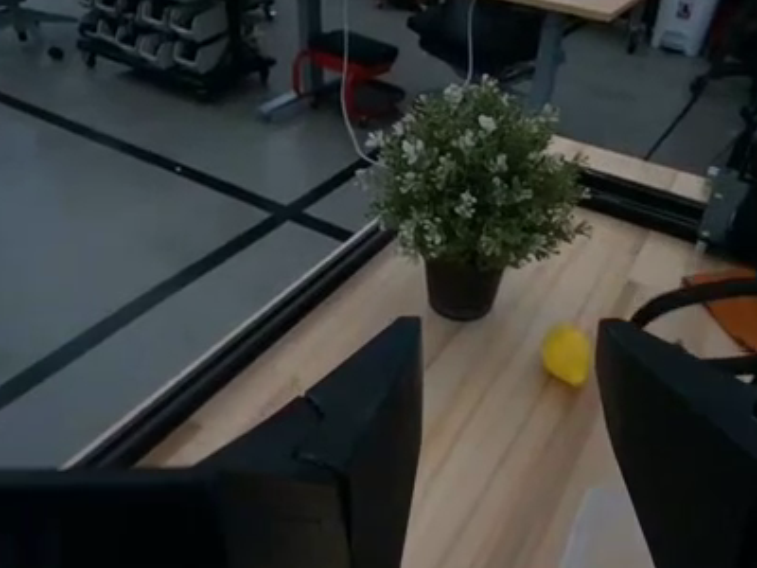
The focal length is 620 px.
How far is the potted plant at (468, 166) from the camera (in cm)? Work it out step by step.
Actual size ~ 15.9 cm
Opposite edges: (425, 96), (525, 261)
Apparent size = sqrt((525 - 425)**2 + (261 - 96)**2) = 193 px
Distance = focal length * actual size / apparent size = 620 * 15.9 / 193 = 51.1 cm
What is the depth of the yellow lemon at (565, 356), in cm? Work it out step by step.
Actual size ~ 5.0 cm
Opposite edges: (565, 324), (565, 381)
Apparent size = 381 - 324 = 57 px
Distance = focal length * actual size / apparent size = 620 * 5.0 / 57 = 54.4 cm
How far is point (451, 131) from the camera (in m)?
0.49
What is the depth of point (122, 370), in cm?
164.3
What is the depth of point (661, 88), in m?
3.94
